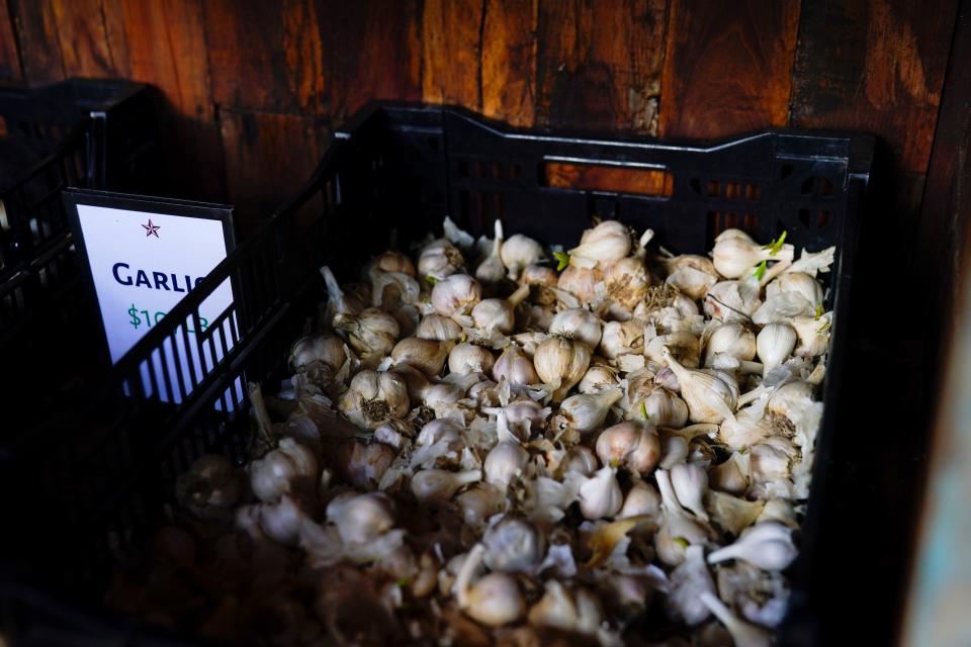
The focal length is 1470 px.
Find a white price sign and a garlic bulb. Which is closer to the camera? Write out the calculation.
White price sign: at (156, 277), depth: about 122.1 cm
Garlic bulb: at (675, 526), depth: about 103.8 cm
Compare the depths: 103.8 < 122.1
Closer to the camera: garlic bulb
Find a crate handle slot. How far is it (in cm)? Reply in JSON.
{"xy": [606, 177], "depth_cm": 136.6}
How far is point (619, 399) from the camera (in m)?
1.161
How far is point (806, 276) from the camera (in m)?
1.244
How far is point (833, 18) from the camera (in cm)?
122.6
